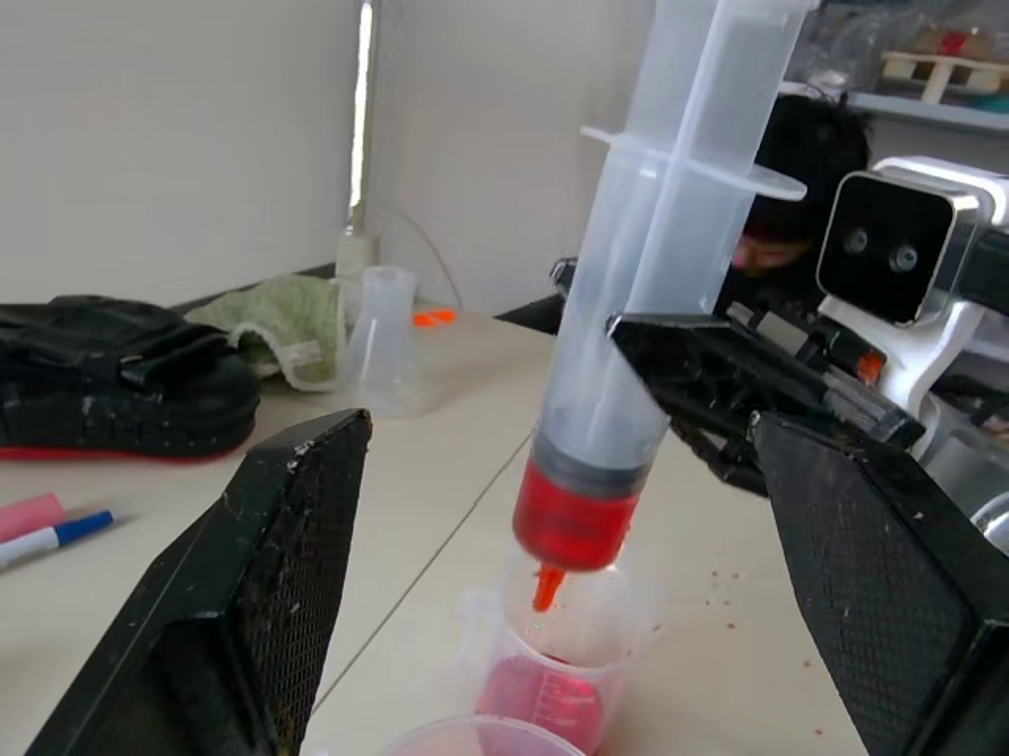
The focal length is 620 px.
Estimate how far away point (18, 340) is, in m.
0.43
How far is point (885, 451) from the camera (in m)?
0.08
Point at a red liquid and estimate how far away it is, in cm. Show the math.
Position in the image: (527, 692)
Edge pixels: (488, 679), (603, 721)
Size in pixels = √((603 − 488)² + (721 − 679)²) = 122 px
Real size ≈ 5.8 cm
Distance = focal length × real size / size in pixels = 620 × 5.8 / 122 = 29.5 cm
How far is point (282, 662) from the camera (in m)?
0.07
